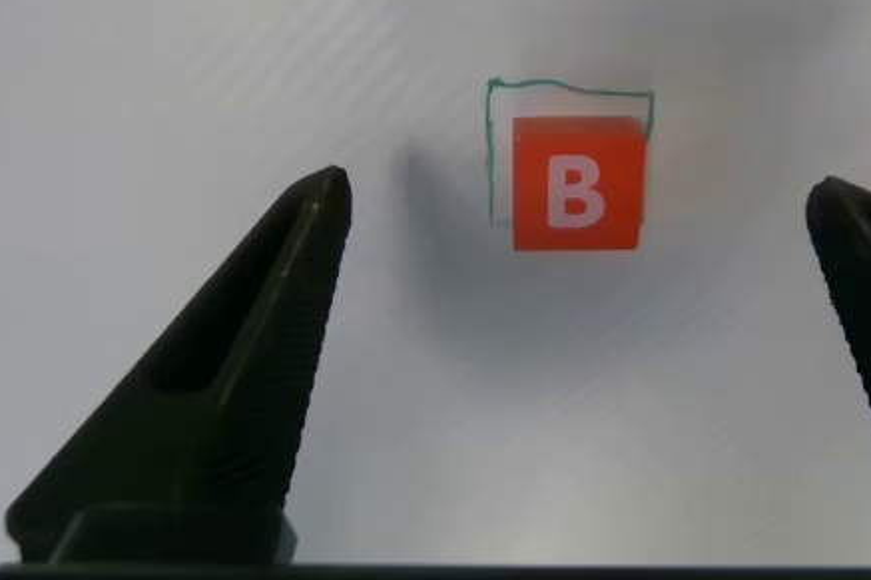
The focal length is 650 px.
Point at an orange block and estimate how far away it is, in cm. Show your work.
Position in the image: (579, 152)
Edge pixels: (579, 118), (579, 250)
Span in pixels = 250 − 118 = 132 px
Actual span ≈ 3.1 cm
Distance from the camera = focal length × actual span / span in pixels = 650 × 3.1 / 132 = 15.3 cm
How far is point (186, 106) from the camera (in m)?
0.152
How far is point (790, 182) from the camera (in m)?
0.164
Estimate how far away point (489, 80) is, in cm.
15.2
